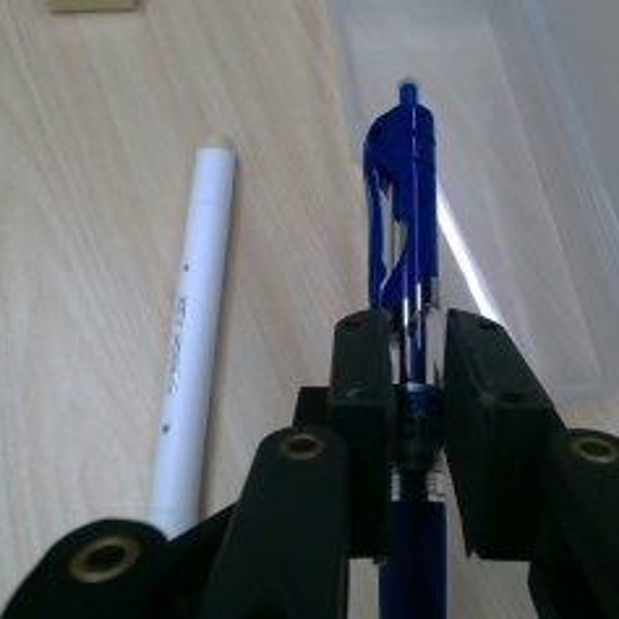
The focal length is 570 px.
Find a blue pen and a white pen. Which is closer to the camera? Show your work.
Blue pen: at (403, 207), depth ≈ 10.8 cm
White pen: at (194, 314), depth ≈ 16.1 cm
Comparison: 10.8 < 16.1
Closer: blue pen
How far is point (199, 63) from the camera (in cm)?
21.2
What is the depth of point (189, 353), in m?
0.156
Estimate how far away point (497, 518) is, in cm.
7.2
